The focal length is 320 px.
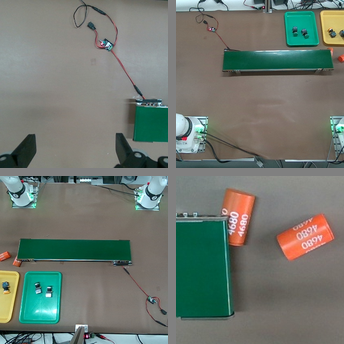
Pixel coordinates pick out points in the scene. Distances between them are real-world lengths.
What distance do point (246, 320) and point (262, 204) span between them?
21.0cm

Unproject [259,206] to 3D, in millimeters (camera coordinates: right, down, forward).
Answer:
(-1, -86, 515)

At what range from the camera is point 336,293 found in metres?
0.543

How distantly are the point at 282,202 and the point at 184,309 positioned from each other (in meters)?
0.229

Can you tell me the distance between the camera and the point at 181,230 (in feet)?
1.522

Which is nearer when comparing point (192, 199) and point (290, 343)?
point (192, 199)

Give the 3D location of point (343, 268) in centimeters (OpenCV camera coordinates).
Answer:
(14.4, 1.5, 53.0)

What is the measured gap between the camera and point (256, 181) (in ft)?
1.656

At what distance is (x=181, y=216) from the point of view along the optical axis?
48.8cm

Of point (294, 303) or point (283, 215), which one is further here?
point (294, 303)

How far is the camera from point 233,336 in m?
0.582

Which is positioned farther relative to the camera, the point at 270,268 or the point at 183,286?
the point at 270,268

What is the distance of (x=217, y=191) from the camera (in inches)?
20.25

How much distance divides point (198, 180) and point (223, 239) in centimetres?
11.4

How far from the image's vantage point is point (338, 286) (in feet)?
1.770

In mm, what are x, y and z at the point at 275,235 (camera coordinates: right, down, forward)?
(26, -40, 526)

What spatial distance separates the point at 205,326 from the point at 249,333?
81 millimetres

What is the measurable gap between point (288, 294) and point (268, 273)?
0.050 m

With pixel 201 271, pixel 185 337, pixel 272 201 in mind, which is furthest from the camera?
pixel 185 337

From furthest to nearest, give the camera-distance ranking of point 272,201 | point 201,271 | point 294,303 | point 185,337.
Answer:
point 185,337 > point 294,303 > point 272,201 > point 201,271

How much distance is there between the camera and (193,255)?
0.473m

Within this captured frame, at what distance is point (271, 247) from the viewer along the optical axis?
20.92 inches

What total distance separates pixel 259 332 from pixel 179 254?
209 mm
